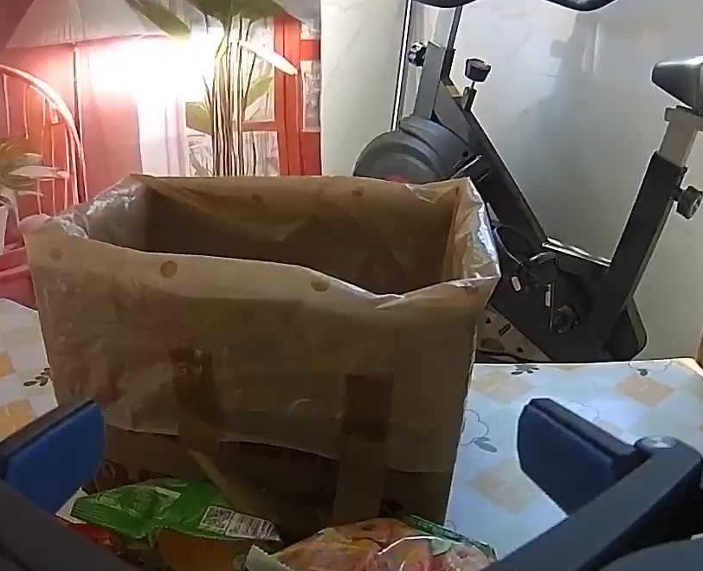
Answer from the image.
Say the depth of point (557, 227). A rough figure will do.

156 cm

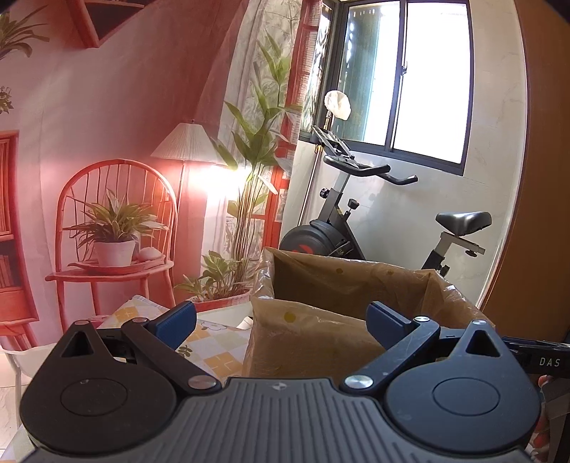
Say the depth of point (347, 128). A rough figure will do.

169 cm

